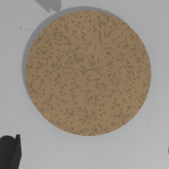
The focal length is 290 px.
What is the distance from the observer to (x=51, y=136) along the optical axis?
0.735ft

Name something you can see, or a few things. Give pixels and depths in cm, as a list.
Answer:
- coaster (88, 73): 22.4 cm

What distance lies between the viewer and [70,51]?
0.225m

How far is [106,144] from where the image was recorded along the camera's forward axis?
0.226 m

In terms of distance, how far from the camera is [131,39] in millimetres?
228

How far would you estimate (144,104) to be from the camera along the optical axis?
229 mm
